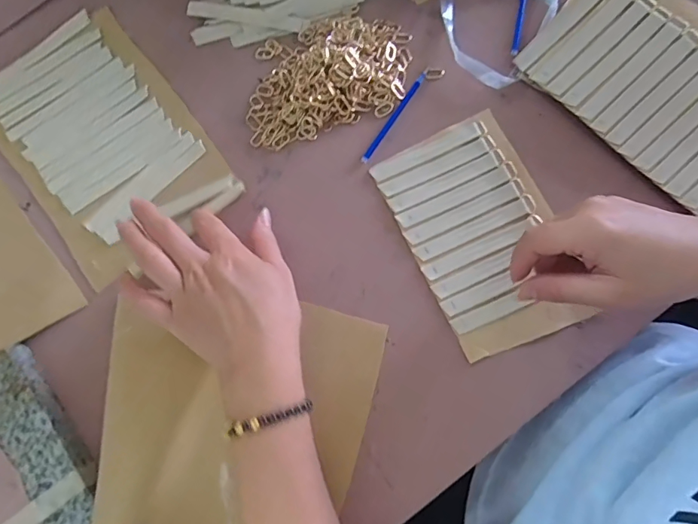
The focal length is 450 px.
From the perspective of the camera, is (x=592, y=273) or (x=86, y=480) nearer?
(x=592, y=273)

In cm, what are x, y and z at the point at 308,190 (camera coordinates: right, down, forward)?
(-3.5, -6.1, 38.7)

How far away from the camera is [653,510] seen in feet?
0.781

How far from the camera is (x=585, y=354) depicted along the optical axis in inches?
13.77

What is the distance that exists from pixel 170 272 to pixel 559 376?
29.6 cm

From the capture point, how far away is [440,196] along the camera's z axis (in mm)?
381

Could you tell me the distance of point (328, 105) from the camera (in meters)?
0.386

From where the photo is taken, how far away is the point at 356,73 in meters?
0.384

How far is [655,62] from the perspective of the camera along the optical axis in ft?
1.172

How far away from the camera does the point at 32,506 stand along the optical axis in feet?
1.078

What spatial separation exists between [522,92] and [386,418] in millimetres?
297

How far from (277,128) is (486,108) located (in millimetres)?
184

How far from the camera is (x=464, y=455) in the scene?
0.346 m

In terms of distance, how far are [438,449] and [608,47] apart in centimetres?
35.7

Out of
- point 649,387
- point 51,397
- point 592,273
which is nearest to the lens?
point 592,273

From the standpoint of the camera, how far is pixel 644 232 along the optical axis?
0.887 feet

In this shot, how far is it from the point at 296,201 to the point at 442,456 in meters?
0.232

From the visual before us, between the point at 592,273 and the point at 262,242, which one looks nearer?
the point at 592,273

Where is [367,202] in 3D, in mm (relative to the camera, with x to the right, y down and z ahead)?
(16, -51, 381)

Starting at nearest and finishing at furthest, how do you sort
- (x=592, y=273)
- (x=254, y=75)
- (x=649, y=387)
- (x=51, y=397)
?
(x=592, y=273)
(x=649, y=387)
(x=51, y=397)
(x=254, y=75)

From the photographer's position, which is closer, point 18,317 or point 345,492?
point 345,492

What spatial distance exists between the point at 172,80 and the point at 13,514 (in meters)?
0.357

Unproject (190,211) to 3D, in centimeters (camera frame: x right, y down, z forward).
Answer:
(-13.1, -4.3, 37.7)
